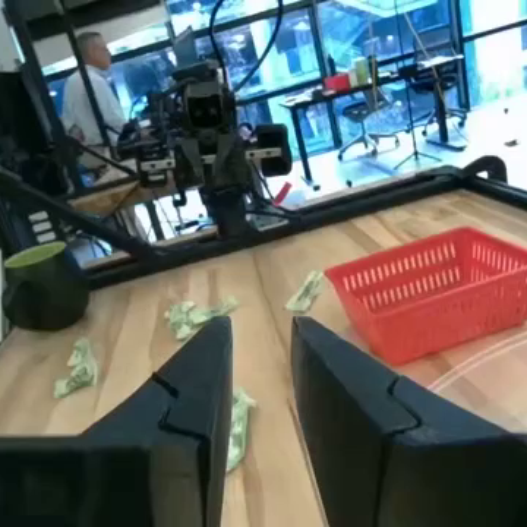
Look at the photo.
What's the distance between the gripper's fingertips and the red basket seen at <470, 270>?
Estimated at 417 millimeters.
